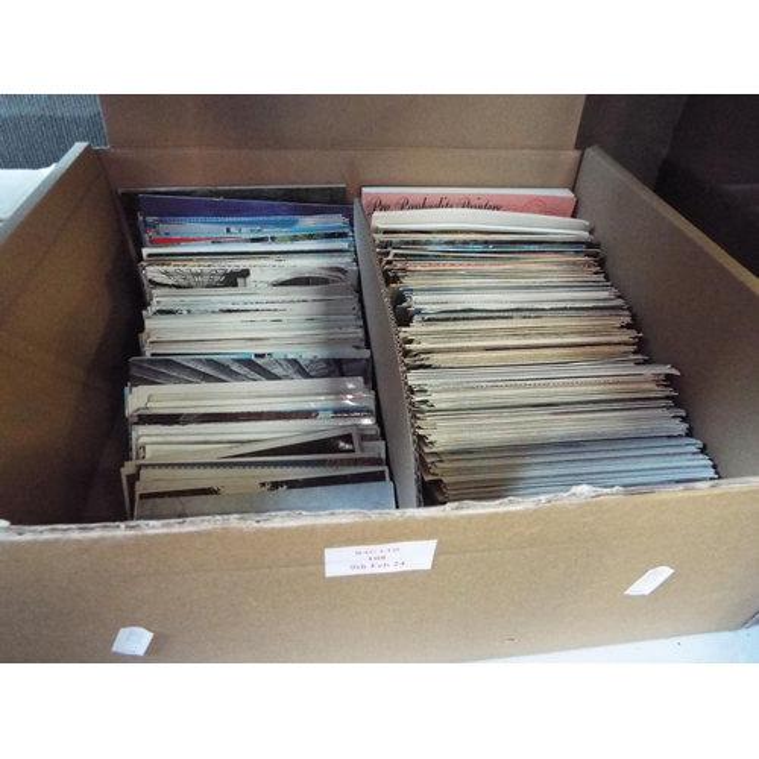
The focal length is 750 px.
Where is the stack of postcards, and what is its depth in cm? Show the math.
Location: (524, 360)
Edge pixels: (390, 211), (639, 485)
Size in the image = √((639 − 390)² + (485 − 211)²) = 370 px
Actual size ≈ 23.1 cm
Depth = focal length × actual size / size in the image = 750 × 23.1 / 370 = 46.8 cm
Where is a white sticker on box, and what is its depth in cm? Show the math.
Location: (380, 557)
Edge pixels: (325, 563), (433, 553)
Size in the image = √((433 − 325)² + (563 − 553)²) = 108 px
Actual size ≈ 5.0 cm
Depth = focal length × actual size / size in the image = 750 × 5.0 / 108 = 34.7 cm
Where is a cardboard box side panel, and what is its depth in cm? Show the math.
Location: (342, 122)
Edge pixels: (105, 122), (579, 122)
Size in the image = 579 − 105 = 474 px
Actual size ≈ 33.0 cm
Depth = focal length × actual size / size in the image = 750 × 33.0 / 474 = 52.2 cm
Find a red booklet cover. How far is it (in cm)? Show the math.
Location: (469, 199)
Edge pixels: (362, 198), (576, 201)
Size in the image = √((576 − 362)² + (201 − 198)²) = 214 px
Actual size ≈ 16.1 cm
Depth = focal length × actual size / size in the image = 750 × 16.1 / 214 = 56.4 cm
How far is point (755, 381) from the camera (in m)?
0.433
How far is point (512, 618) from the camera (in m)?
0.408
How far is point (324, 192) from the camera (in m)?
0.547
